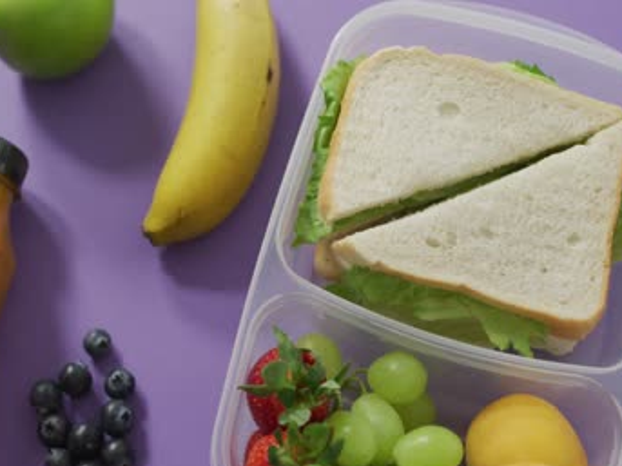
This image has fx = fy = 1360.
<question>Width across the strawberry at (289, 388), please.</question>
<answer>Close to 34 millimetres.</answer>
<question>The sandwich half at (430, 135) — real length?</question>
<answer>Best guess, 134 millimetres.</answer>
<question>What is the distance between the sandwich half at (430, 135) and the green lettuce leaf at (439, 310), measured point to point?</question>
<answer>Somewhere around 76 millimetres.</answer>
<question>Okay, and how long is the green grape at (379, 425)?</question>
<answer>I'd put the green grape at (379, 425) at 28 millimetres.</answer>
